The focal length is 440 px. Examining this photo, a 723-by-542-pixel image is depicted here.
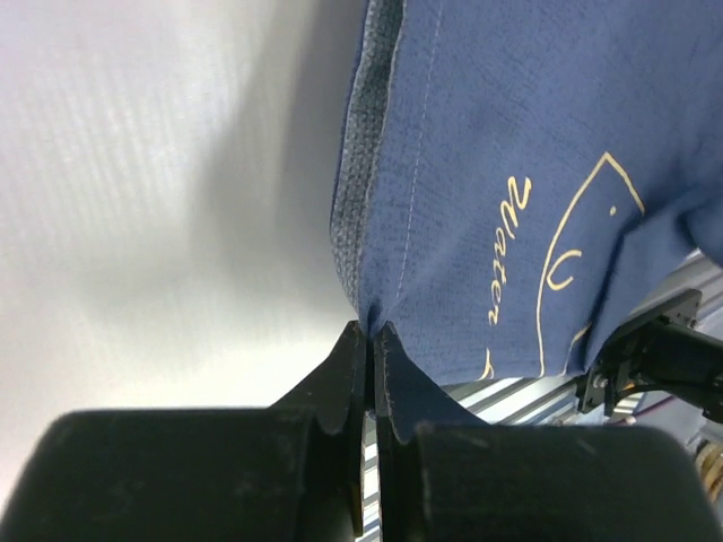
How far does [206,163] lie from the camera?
0.490 ft

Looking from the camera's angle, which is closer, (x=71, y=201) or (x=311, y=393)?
(x=311, y=393)

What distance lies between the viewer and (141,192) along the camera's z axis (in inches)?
5.57

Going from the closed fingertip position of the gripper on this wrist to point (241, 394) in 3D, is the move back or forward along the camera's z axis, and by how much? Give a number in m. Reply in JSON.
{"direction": "forward", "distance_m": 0.040}

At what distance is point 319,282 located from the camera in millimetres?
193

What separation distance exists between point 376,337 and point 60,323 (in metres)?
0.103

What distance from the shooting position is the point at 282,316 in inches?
7.40

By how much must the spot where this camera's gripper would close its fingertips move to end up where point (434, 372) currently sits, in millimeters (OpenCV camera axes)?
(35, 35, 88)

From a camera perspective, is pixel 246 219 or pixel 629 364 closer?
pixel 246 219

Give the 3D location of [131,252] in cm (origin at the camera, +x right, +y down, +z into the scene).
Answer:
(-7.8, -0.6, 14.6)

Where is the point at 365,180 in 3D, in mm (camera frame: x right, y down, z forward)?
(-1, -31, 150)

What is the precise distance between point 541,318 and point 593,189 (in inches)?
3.78

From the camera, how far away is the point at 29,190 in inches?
4.93

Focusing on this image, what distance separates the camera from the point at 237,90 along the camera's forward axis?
5.81 inches

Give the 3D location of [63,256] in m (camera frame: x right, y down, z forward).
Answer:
(-0.094, -0.005, 0.135)

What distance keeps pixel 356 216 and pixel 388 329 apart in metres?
0.041

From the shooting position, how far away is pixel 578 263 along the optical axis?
1.057 feet

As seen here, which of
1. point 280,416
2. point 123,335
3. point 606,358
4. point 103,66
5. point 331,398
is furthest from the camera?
point 606,358

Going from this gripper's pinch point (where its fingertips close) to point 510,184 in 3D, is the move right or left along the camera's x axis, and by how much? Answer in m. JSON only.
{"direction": "right", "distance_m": 0.079}

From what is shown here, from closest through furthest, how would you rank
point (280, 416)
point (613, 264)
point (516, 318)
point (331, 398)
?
point (280, 416)
point (331, 398)
point (516, 318)
point (613, 264)

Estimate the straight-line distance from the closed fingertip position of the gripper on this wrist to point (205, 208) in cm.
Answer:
7.1

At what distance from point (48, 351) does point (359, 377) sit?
0.371ft

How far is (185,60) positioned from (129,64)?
0.016 meters

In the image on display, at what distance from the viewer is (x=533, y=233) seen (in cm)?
27.5

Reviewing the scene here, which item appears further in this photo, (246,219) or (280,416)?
(246,219)

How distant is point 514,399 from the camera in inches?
12.89

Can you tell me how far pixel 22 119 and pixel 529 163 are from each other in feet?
0.749
